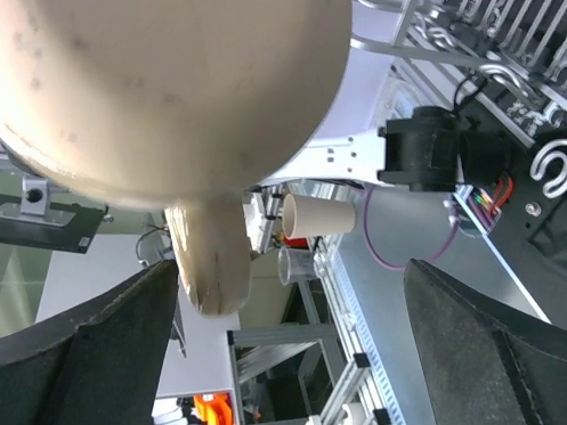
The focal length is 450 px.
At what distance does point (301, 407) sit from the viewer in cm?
292.8

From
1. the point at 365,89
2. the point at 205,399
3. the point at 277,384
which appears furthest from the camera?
the point at 277,384

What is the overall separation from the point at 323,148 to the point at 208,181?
42.0 centimetres

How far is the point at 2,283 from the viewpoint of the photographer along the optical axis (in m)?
3.582

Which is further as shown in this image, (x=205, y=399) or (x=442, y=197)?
(x=205, y=399)

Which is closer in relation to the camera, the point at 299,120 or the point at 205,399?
the point at 299,120

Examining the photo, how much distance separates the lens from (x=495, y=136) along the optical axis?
49.7 cm

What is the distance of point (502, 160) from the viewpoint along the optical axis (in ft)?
1.602

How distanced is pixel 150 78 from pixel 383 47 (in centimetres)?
32.1

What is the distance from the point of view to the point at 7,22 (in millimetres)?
80

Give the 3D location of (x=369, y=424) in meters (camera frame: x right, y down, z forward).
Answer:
(0.147, 0.365, 0.763)

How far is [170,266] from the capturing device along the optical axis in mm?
141

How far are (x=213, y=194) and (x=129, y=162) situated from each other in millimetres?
22

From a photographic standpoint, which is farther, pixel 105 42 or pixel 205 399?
pixel 205 399

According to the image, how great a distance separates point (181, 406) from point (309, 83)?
10.554 feet

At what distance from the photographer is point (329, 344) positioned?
2.528 meters

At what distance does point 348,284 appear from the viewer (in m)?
0.905

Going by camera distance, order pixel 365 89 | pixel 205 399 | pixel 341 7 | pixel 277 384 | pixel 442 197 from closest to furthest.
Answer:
1. pixel 341 7
2. pixel 442 197
3. pixel 365 89
4. pixel 205 399
5. pixel 277 384

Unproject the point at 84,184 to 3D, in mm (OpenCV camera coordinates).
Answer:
(-44, -6, 100)

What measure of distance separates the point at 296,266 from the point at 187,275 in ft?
3.234

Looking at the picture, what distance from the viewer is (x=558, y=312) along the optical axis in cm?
43.4

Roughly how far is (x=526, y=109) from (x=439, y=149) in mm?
125

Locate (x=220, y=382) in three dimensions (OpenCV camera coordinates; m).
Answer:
(-0.340, 0.923, 2.435)
